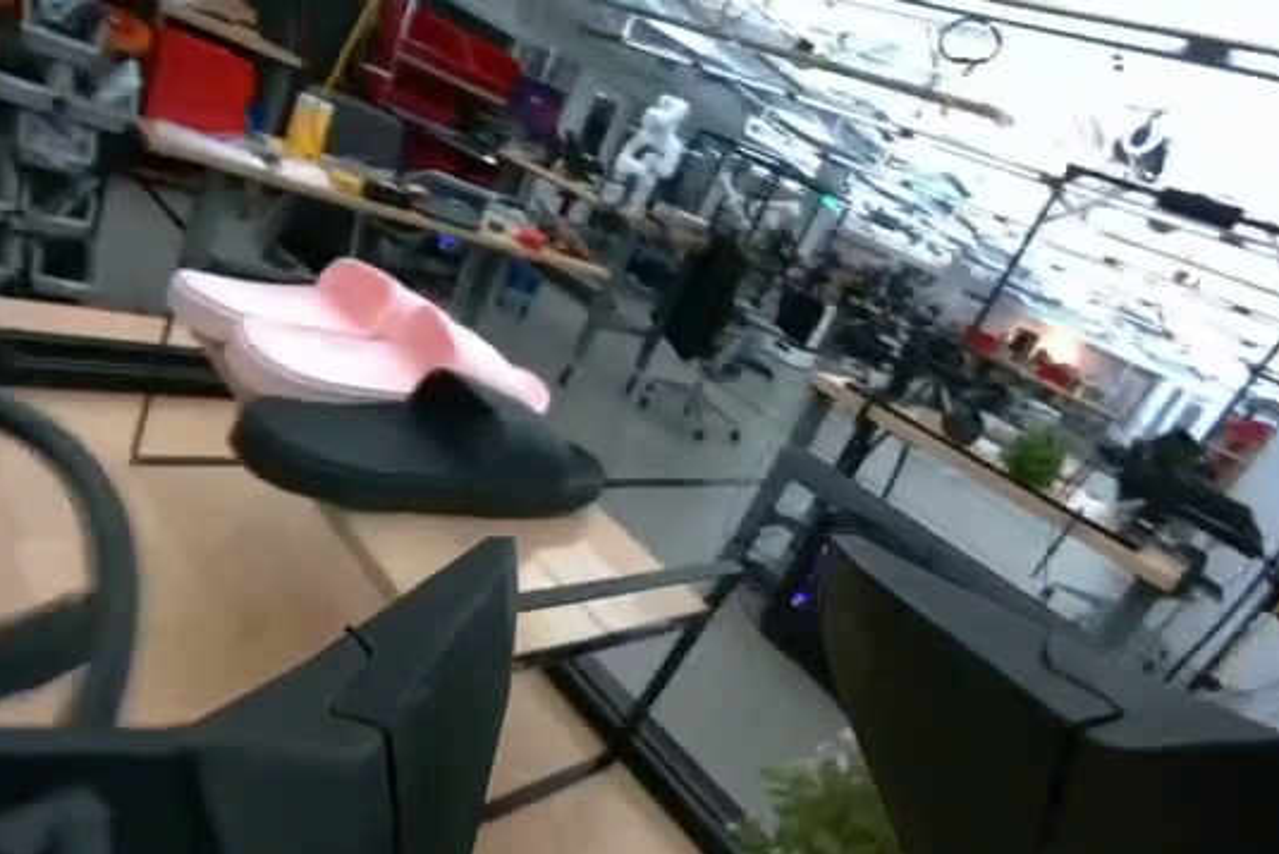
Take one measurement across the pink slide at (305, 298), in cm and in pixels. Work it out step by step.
Real size ~ 17.0 cm
Endpoints: (168, 303), (417, 295)
Size in the image = sqrt((417 - 168)**2 + (303 - 295)**2) = 249 px
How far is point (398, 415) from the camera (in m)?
0.475
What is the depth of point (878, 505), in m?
2.608
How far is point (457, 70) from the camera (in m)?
4.406
